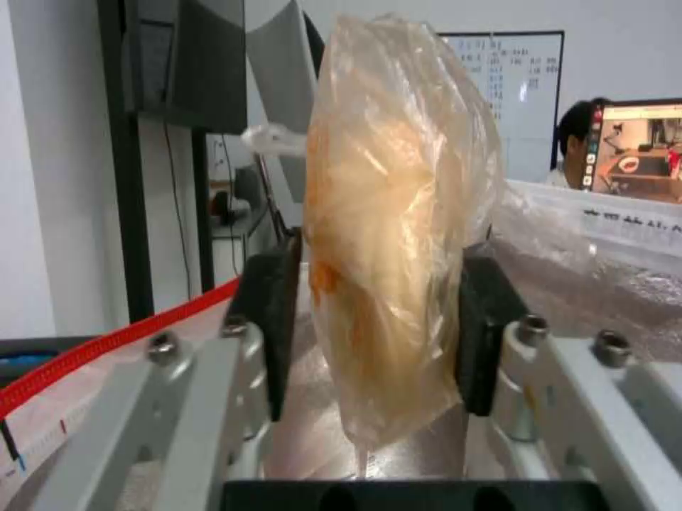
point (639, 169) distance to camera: 0.89 m
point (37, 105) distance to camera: 0.62 m
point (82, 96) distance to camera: 0.72 m
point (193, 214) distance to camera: 1.34 m
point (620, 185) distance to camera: 0.90 m
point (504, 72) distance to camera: 2.67 m
